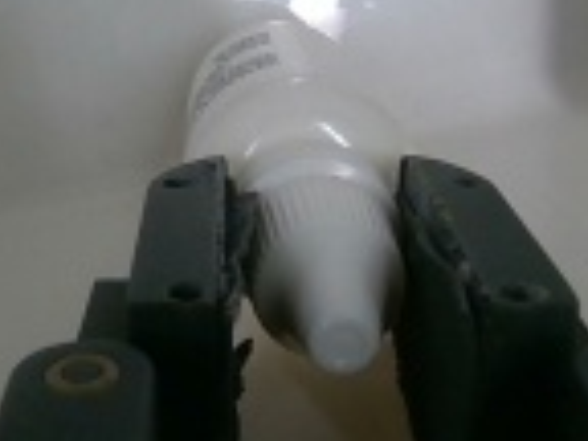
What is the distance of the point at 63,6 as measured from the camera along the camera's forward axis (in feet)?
0.498

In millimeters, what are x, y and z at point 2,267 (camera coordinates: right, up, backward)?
(-52, -8, -154)

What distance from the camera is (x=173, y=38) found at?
159 mm

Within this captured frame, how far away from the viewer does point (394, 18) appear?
16.7 centimetres

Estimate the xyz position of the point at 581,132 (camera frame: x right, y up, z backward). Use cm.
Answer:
(5.4, 1.7, -17.1)

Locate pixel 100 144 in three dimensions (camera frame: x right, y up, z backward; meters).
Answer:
(-0.036, 0.014, -0.163)

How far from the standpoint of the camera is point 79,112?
0.160 m

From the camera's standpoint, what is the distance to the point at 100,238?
15.8 cm

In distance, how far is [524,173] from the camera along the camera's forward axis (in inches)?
6.47

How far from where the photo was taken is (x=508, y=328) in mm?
77

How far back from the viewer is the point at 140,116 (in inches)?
6.40

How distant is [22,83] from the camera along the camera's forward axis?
0.155 meters

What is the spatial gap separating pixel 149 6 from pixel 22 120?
0.031 metres
